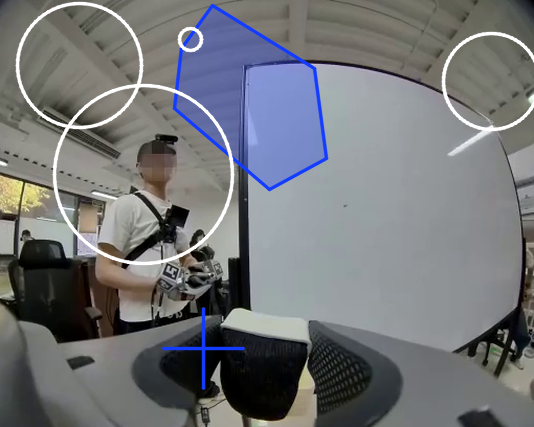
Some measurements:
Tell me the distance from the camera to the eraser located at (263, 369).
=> 0.070 metres.
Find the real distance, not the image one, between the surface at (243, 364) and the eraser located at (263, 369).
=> 0.013 metres.
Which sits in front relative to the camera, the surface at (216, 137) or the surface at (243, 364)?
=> The surface at (243, 364).
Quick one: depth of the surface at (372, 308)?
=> 0.259 metres.
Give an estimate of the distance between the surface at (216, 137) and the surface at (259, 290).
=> 2.541 metres.
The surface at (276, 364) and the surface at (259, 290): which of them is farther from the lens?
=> The surface at (259, 290).
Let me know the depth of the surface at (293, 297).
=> 0.283 metres.
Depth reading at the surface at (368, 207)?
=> 0.300 metres.
